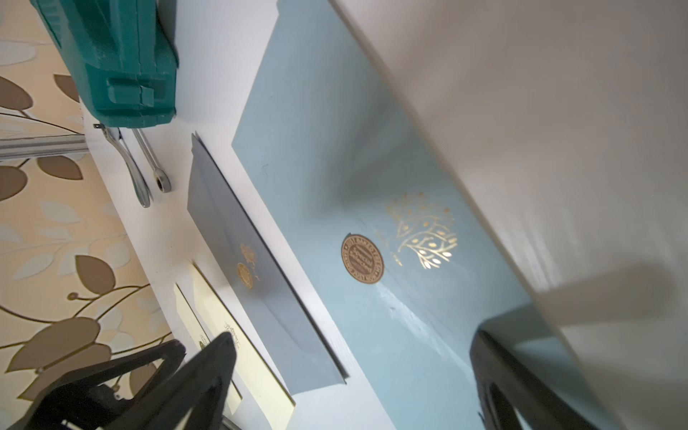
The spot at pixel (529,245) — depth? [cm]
The camera is 8.1 centimeters from the spot at pixel (529,245).
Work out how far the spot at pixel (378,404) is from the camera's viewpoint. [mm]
Looks like 157 millimeters.
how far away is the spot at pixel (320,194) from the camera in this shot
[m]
I'd estimate 0.135 meters.
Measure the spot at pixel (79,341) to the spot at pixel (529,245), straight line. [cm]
Estimated: 90.9 centimeters.
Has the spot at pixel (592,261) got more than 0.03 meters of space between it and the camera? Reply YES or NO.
YES
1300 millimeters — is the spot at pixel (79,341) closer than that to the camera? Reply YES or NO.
YES
